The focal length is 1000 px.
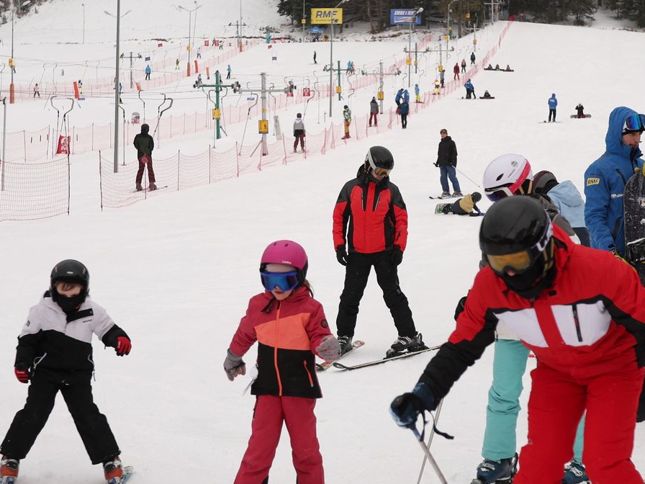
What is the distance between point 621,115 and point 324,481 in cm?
324

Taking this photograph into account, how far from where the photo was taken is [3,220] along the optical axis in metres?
19.3

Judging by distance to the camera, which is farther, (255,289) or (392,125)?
(392,125)

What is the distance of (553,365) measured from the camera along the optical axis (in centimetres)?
351

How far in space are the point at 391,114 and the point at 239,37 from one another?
4439 cm

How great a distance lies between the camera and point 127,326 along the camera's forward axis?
10223 mm

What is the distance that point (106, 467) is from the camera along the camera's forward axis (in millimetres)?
5370

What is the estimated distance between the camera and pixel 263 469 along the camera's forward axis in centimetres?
475

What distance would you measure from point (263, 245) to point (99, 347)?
5949mm

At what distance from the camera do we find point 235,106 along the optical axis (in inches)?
1851

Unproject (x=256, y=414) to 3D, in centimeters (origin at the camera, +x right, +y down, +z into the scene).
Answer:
(-32, 83, 478)

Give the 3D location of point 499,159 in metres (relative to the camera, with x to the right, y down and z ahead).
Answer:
(0.95, -0.44, 5.43)

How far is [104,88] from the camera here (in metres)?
58.7

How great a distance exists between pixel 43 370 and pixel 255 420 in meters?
1.24

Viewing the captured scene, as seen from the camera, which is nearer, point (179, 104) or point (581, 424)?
point (581, 424)

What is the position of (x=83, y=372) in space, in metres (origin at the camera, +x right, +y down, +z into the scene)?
(-1.27, 0.69, 5.28)

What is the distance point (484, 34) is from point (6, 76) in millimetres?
32268

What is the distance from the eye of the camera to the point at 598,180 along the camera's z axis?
22.0ft

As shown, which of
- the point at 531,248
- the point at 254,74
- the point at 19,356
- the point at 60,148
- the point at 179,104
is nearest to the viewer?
the point at 531,248

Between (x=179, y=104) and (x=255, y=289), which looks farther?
(x=179, y=104)

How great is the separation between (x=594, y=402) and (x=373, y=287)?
8801 mm

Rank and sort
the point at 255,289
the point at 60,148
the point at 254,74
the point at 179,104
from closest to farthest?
1. the point at 255,289
2. the point at 60,148
3. the point at 179,104
4. the point at 254,74

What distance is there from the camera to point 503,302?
3.44 m
